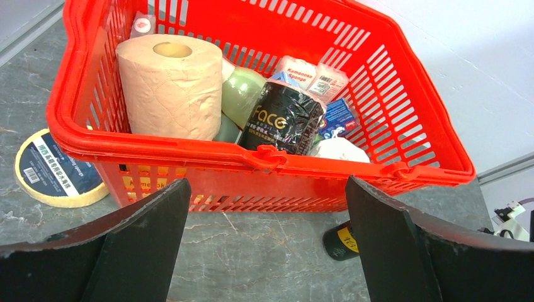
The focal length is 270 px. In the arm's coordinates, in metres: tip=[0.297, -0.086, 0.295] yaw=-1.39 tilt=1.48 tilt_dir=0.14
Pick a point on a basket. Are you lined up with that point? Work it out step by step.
Basket: at (334, 33)
Where the gripper would land if it went straight down: (177, 273)
Offset right in the image ~ 0.165 m
Offset up in the image ~ 0.371 m
Image right, in the arm's axes = (cos(yaw), sin(yaw)) = (cos(-1.39), sin(-1.39)) = (0.180, -0.984)
Image up, in the arm's axes = (-sin(yaw), cos(yaw)) = (0.984, 0.180)
Move = offset right * image right + offset up * image up = 0.165 * (0.180, -0.984) + 0.371 * (0.984, 0.180) = (0.395, -0.096) m
Target = tip + move = (0.297, -0.086) + (0.395, -0.096) = (0.692, -0.182) m
Length of the move = sqrt(0.395**2 + (-0.096)**2) = 0.406 m
Lined up (within 0.02 m)? 0.406 >= 0.02, so no
